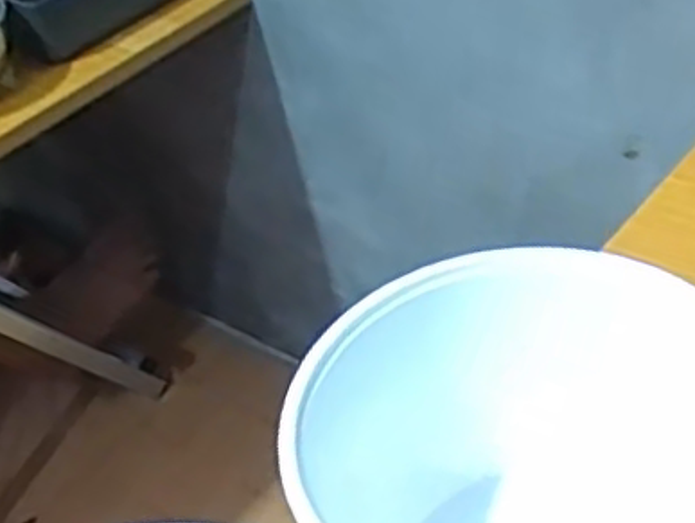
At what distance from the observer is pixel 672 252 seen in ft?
1.797

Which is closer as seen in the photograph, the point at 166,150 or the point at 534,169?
the point at 534,169

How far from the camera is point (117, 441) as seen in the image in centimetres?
124.1

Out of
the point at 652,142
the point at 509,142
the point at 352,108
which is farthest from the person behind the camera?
the point at 352,108

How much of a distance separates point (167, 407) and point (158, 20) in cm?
55.8

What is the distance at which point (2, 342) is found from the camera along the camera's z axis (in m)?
1.166

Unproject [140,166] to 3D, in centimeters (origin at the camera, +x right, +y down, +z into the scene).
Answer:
(-22.3, -10.0, 114.1)

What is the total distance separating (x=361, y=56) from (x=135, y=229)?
1.404 ft

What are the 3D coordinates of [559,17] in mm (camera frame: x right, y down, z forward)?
(146, -165, 696)

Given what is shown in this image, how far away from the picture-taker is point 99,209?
1213mm

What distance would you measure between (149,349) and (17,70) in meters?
0.505

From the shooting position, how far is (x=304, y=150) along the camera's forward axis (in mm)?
982

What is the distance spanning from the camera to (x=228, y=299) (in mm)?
1295

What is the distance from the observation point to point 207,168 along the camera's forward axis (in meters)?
1.174

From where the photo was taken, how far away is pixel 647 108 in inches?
27.26

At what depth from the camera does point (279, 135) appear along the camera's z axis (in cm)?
100.9

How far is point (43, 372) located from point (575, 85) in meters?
0.757

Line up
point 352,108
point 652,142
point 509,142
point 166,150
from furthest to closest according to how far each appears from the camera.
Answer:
point 166,150
point 352,108
point 509,142
point 652,142

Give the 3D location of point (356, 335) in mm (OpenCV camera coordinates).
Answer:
(4, 27, 362)

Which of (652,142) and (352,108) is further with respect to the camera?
(352,108)

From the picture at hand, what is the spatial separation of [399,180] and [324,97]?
10.2cm

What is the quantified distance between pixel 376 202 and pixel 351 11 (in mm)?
189

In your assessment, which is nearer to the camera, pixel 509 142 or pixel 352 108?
pixel 509 142
